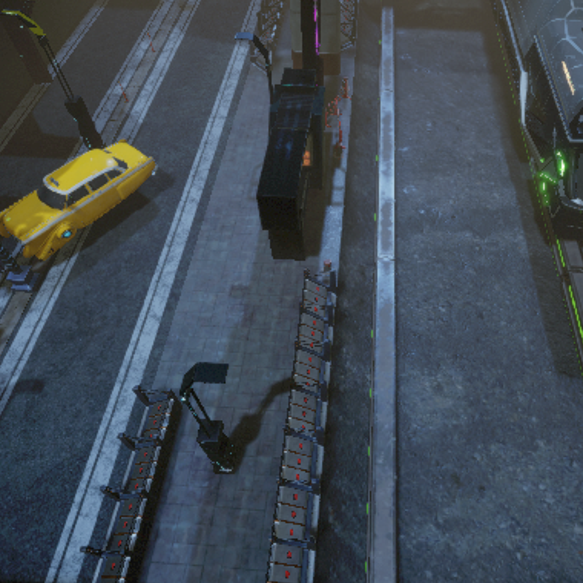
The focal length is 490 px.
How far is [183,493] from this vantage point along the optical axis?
1299 cm

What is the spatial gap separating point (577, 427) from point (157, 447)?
1183 cm

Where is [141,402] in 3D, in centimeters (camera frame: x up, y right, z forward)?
(-304, -407, 1438)

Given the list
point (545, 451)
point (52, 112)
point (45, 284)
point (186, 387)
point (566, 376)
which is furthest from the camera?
point (52, 112)

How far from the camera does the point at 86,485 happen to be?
1329 centimetres

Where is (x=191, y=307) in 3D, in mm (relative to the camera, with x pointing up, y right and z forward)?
(-450, -3091, 15998)

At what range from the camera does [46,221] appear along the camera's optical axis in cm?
1611

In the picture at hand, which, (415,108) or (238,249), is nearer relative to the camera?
(238,249)

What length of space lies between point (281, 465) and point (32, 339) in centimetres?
877

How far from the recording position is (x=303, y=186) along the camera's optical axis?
17511 mm

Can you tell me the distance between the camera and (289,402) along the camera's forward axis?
12.8m

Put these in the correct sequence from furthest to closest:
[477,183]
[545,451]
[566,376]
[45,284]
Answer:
1. [477,183]
2. [45,284]
3. [566,376]
4. [545,451]

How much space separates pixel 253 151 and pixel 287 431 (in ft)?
39.0

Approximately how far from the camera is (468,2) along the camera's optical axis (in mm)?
28063

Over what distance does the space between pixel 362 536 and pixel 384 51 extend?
22.0 meters

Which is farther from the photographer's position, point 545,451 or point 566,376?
point 566,376

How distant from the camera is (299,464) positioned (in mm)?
12612

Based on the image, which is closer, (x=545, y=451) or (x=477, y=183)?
(x=545, y=451)

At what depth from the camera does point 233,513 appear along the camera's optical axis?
12624 mm

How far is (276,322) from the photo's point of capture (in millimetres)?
15462

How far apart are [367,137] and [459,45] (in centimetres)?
980

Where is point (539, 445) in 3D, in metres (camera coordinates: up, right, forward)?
(-4.42, 7.21, 13.87)

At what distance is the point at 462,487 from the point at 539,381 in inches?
166
